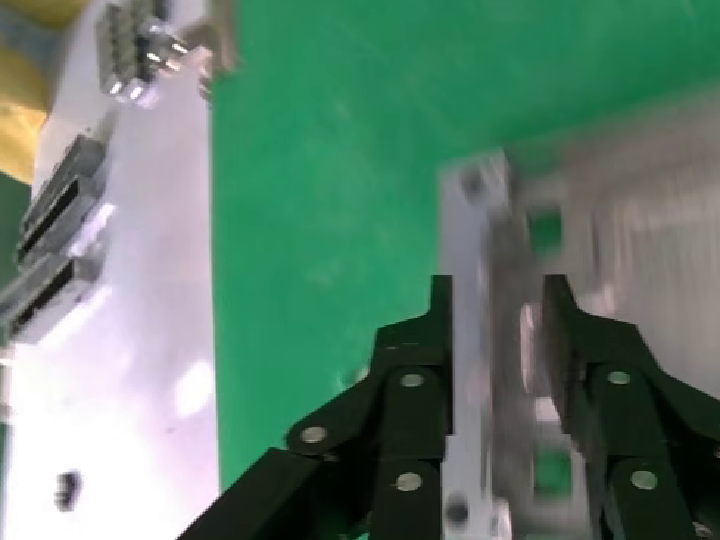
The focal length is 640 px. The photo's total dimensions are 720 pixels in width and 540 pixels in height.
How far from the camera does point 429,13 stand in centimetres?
26.3

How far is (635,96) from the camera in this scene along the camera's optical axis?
190mm

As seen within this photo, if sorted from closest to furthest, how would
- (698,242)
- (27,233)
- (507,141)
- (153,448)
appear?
(698,242) < (507,141) < (153,448) < (27,233)

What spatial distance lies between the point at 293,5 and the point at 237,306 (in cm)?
15.4

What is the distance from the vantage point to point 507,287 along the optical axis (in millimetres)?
191

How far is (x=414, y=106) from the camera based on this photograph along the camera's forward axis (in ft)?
0.83

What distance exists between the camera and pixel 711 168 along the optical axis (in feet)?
0.55

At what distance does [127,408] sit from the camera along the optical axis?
543 mm

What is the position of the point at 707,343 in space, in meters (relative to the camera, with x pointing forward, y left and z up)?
(0.156, -0.091, -0.019)

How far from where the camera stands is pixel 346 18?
29.7cm

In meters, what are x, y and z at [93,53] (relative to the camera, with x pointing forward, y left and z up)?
(0.761, 0.290, 0.239)

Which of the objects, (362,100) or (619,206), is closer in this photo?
(619,206)

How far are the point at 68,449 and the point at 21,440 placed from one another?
0.09 meters

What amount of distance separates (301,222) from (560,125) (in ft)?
0.39

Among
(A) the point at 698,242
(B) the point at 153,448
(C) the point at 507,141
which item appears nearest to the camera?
(A) the point at 698,242

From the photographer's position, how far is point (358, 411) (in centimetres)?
11.4

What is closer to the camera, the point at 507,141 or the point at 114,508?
the point at 507,141

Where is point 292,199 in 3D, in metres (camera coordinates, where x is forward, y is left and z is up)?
(0.286, 0.028, 0.030)

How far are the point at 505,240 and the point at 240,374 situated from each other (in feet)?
0.44

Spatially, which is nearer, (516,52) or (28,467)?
(516,52)

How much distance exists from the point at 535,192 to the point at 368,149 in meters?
0.08

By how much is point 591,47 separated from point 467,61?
0.05 meters

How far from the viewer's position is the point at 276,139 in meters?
0.30
